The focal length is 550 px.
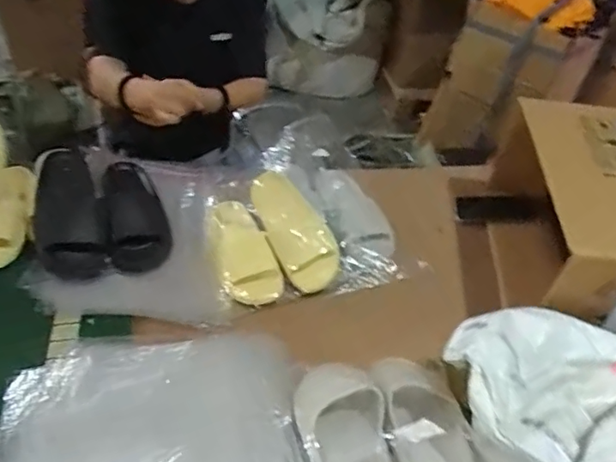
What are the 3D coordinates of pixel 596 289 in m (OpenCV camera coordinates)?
(0.387, 0.079, 0.734)

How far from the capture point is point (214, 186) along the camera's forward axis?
1035 mm

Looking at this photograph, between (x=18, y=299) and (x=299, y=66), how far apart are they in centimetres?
176.3

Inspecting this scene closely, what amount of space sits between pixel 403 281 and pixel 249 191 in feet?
1.034

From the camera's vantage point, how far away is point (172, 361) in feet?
2.572

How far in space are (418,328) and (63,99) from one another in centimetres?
172.2

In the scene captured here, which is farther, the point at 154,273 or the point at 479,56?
the point at 479,56

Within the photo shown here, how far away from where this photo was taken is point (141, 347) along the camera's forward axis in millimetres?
800

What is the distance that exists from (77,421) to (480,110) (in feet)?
5.006

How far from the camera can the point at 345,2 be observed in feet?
7.535

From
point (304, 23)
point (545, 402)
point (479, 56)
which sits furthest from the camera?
point (304, 23)

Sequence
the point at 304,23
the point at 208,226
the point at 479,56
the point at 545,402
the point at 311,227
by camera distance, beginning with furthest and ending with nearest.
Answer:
1. the point at 304,23
2. the point at 479,56
3. the point at 208,226
4. the point at 311,227
5. the point at 545,402

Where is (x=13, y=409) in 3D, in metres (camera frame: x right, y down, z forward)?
(-0.380, 0.229, 0.706)

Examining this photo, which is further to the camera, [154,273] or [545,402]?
[154,273]

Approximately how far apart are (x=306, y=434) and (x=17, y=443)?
1.182 feet

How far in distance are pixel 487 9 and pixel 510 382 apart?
4.744 ft

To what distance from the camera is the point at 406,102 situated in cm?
237.7

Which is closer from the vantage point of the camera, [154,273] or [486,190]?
[154,273]

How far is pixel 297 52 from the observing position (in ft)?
7.361

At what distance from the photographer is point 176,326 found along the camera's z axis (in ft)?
2.772

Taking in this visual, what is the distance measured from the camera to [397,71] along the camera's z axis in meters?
2.328

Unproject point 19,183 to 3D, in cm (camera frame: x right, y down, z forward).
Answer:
(-52.5, -8.7, 99.5)

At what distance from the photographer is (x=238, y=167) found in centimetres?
106.2
